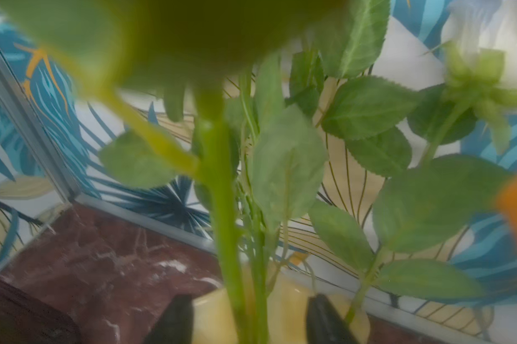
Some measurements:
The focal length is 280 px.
Would a straight-line move of 3 inches from the gripper's fingertips be enough to reach the green stem seen at (462, 105)? Answer yes or no.
No.
Which horizontal direction in the frame should the gripper slide to get away from the dark purple vase seen at (2, 341)?
Right.
Does the green stem seen at (462, 105) have to move farther from or closer to the camera to get to the dark purple vase seen at (2, 341)?
Farther.
In the picture, does the path from the green stem seen at (462, 105) to the dark purple vase seen at (2, 341) go down or up?
Down.
